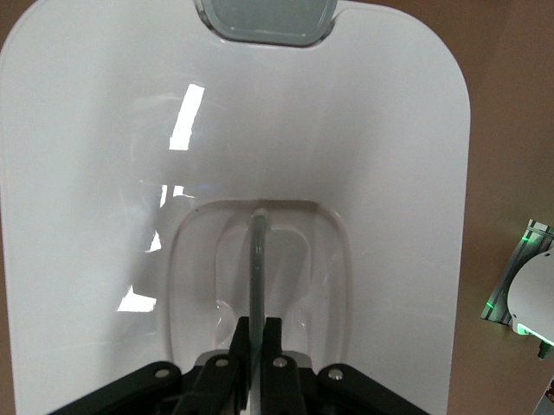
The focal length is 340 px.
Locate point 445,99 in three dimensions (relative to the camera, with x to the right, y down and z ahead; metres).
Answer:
(0.119, -0.080, 0.239)

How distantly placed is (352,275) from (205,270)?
0.371 feet

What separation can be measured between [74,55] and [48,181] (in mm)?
72

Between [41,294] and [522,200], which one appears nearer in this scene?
[41,294]

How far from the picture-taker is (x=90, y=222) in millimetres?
208

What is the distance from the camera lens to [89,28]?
17.8cm

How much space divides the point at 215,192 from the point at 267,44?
0.329ft

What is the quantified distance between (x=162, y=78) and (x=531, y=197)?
465mm

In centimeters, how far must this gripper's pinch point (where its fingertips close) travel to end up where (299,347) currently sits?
10.0

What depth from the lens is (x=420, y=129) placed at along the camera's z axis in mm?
244

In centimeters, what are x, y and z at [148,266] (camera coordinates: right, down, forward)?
(-8.8, 3.7, 22.3)

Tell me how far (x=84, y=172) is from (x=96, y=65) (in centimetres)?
6.2

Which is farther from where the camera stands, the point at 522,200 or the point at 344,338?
the point at 522,200

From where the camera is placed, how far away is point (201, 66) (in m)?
0.203

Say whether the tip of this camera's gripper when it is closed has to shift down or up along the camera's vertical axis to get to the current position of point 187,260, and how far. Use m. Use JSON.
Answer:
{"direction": "up", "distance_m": 0.029}

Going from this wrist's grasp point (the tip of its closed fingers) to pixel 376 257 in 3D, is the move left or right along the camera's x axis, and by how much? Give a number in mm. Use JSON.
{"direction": "right", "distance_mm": 86}

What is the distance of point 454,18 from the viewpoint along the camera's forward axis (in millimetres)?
309

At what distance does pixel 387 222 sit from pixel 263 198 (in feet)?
0.327

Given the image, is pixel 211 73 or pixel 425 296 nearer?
pixel 211 73

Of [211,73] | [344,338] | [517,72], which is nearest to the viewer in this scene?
[211,73]

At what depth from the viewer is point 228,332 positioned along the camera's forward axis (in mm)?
233

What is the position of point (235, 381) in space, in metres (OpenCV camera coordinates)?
(-0.015, 0.058, 0.113)

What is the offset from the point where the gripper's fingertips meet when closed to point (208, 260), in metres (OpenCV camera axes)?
(-0.039, -0.028, 0.065)

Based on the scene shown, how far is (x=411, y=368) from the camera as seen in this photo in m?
0.278

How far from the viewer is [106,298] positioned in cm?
21.9

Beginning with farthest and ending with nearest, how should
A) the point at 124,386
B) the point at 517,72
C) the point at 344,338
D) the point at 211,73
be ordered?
the point at 517,72
the point at 344,338
the point at 211,73
the point at 124,386

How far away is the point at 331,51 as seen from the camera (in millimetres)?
217
